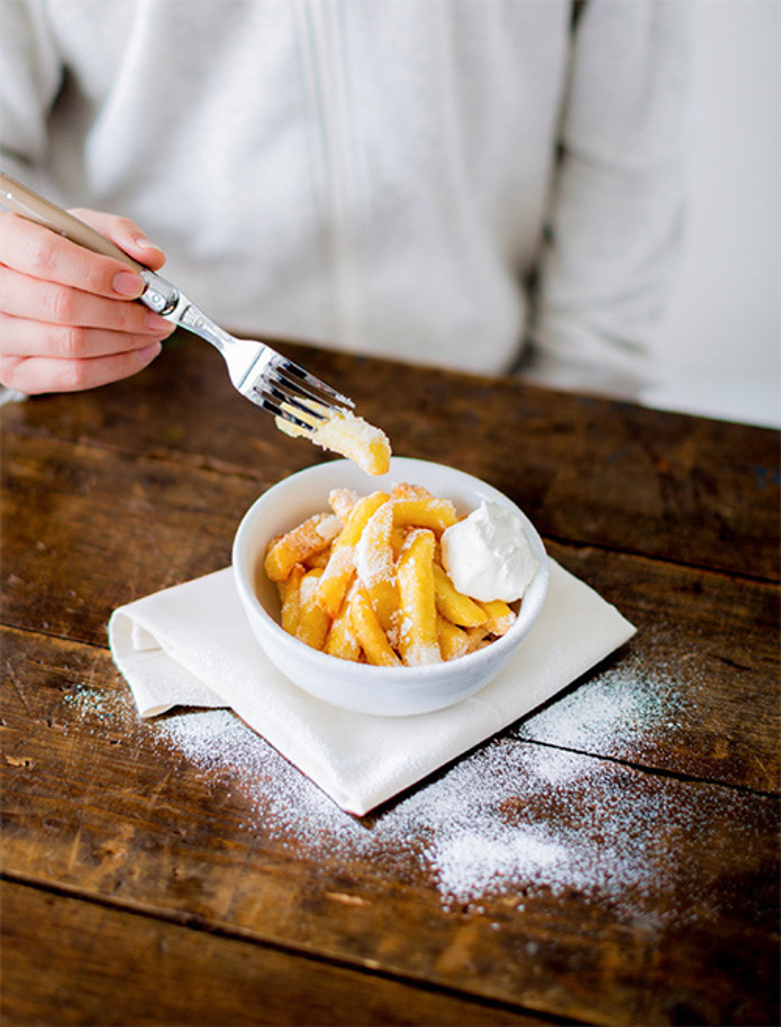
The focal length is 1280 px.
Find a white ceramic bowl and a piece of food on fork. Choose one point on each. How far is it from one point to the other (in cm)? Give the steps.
White ceramic bowl: at (364, 676), depth: about 49.8 cm
Piece of food on fork: at (338, 433), depth: about 55.8 cm
Difference across the image: about 9.9 cm
Depth difference = 55.8 - 49.8 = 6.0 cm
Total distance = sqrt(difference across the image^2 + depth difference^2) = sqrt(9.9^2 + 6.0^2) = 11.6 cm
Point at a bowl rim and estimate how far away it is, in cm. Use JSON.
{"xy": [372, 668], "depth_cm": 49.8}
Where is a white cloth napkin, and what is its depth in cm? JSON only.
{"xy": [320, 734], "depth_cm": 52.4}
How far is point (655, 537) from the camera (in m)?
0.651
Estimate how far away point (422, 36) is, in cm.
73.5
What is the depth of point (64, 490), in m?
0.653
